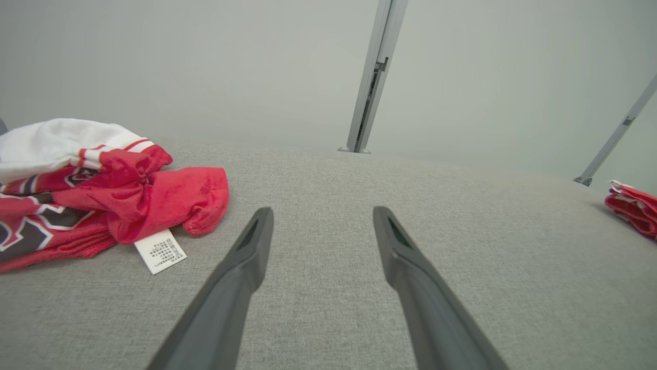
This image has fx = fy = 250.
Operator: Which object lies further away from the lens, the spot at pixel x=119, y=255 or the spot at pixel x=291, y=216?
Robot: The spot at pixel x=291, y=216.
Operator: Determine the distance from the spot at pixel x=119, y=255 to the spot at pixel x=130, y=134. Report lengths in inches. A rough figure will do.
Robot: 6 in.
Operator: 20 in — is the spot at pixel x=306, y=239 closer than that to the camera? Yes or no?
Robot: Yes.
Operator: Find the depth of the spot at pixel x=442, y=253. Report lengths in inches. A rough figure will do.
Robot: 10 in.
Operator: What distance separates the spot at pixel x=247, y=61 from the camera? Report lengths in inches. A rough figure will do.
Robot: 25 in.
